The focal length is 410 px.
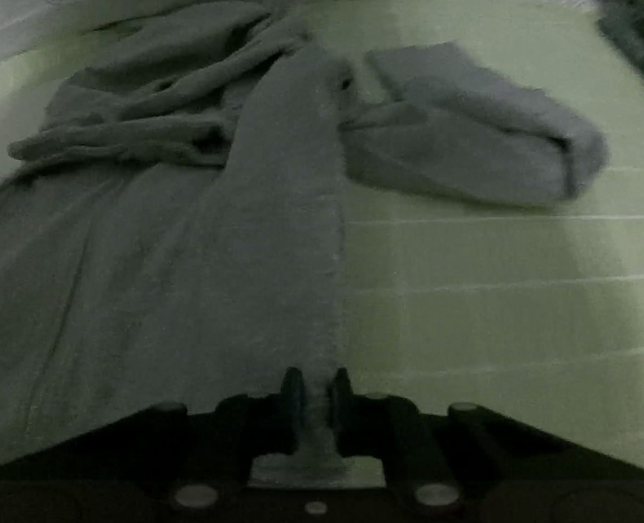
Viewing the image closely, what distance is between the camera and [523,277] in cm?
17.1

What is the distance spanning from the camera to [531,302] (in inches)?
6.47

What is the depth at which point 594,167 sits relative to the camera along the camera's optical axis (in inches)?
7.61

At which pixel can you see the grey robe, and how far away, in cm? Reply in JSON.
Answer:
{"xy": [135, 237], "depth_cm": 19.8}

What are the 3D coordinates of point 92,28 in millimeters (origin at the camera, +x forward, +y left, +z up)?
(456, 330, 341)

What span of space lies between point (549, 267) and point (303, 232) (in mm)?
114

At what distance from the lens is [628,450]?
0.121m

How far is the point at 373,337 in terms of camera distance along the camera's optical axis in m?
0.168

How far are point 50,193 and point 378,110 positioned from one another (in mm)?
224

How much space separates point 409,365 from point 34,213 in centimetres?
25.2

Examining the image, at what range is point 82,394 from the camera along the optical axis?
0.524ft

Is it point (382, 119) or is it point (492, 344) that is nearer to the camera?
point (492, 344)

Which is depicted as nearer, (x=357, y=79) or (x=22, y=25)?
(x=357, y=79)

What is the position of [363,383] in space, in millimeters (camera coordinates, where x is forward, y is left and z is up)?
(159, -17, -49)

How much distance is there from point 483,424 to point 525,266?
0.116 meters

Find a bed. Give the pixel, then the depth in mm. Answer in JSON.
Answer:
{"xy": [531, 280], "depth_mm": 170}

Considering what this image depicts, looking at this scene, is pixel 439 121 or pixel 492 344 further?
pixel 439 121

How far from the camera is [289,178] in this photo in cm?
18.1

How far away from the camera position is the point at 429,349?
16.2cm

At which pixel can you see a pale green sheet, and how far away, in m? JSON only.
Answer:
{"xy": [503, 335], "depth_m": 0.159}
